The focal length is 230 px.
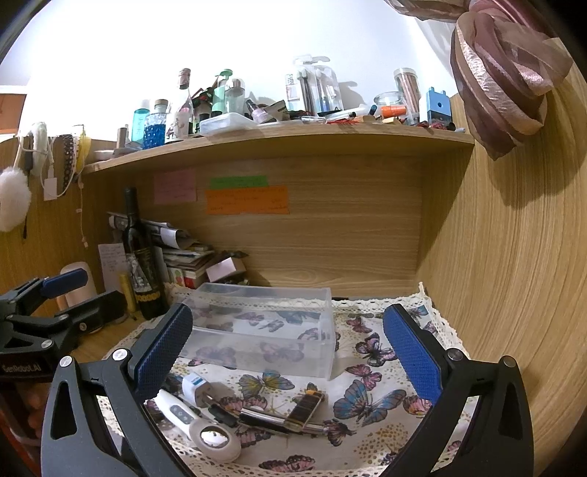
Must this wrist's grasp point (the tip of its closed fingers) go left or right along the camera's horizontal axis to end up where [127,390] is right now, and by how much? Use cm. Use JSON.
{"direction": "left", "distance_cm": 5.1}

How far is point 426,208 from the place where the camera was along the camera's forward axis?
0.44 meters

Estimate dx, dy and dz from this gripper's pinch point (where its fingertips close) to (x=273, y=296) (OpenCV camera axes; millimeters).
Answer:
(-29, 68, 308)

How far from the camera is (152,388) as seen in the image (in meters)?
0.06

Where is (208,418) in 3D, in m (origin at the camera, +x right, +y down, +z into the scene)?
(-0.098, 0.218, 0.206)

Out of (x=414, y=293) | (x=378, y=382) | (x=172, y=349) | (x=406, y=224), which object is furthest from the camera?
(x=406, y=224)

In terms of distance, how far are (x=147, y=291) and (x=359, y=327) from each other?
440mm

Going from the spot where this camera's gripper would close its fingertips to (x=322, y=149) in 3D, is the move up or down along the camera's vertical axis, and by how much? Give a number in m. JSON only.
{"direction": "up", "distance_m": 0.209}

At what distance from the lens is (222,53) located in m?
0.45

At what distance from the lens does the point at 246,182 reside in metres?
0.51

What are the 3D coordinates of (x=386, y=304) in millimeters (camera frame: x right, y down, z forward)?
(217, 134, 450)

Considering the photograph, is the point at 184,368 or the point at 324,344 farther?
the point at 184,368

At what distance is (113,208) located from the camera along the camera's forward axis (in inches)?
18.31

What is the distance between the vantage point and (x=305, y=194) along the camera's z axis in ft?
1.64

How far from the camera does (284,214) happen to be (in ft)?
1.71

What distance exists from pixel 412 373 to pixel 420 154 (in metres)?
0.45

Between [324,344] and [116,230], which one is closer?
[324,344]

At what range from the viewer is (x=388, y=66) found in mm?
401

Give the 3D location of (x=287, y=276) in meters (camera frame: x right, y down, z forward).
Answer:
(-0.001, 0.082, 0.555)

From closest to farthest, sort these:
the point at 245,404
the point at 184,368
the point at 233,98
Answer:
the point at 245,404, the point at 184,368, the point at 233,98

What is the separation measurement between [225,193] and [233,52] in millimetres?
413

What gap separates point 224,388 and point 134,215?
37.3cm

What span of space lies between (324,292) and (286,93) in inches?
16.79

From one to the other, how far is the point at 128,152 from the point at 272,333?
1.515 ft

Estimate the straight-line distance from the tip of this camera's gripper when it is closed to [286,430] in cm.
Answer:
18.6

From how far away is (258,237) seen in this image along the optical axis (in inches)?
21.39

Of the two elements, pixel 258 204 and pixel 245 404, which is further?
pixel 258 204
